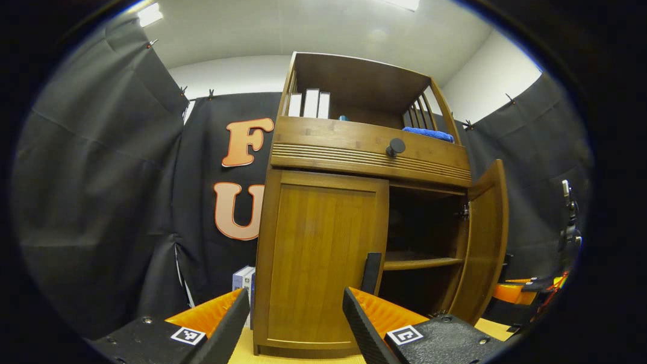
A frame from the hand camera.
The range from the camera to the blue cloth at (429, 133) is 0.531 meters.
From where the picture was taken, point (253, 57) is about 2.244 meters away.
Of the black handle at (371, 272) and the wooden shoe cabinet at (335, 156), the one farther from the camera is the wooden shoe cabinet.
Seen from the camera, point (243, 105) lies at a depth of 1.071 meters.
